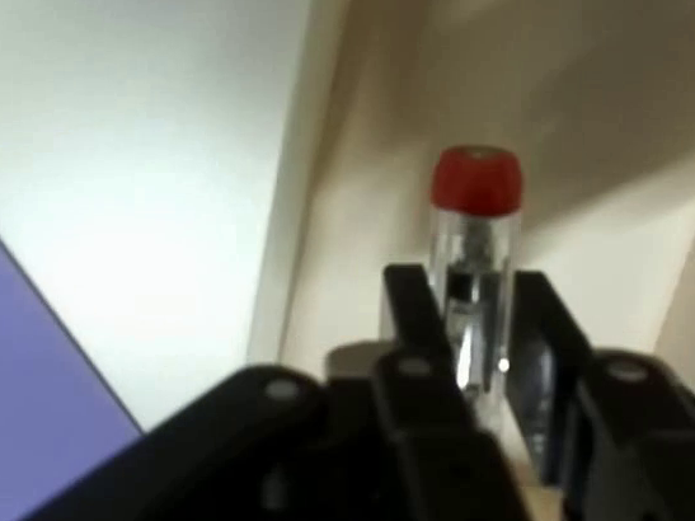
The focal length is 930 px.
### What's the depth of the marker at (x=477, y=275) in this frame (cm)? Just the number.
16.0

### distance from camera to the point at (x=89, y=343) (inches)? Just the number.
8.2

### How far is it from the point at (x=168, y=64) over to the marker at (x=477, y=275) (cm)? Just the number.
7.6

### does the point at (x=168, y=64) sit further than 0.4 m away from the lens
no

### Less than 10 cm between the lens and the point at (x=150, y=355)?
no

